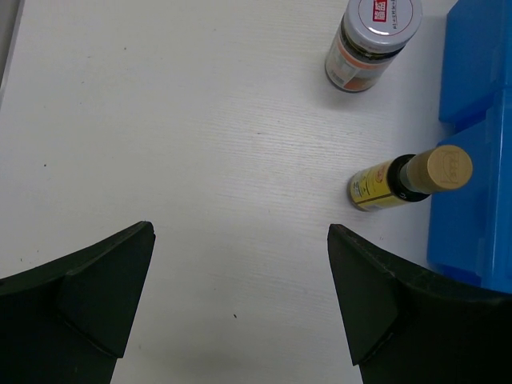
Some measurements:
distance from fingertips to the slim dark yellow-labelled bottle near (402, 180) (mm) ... 138
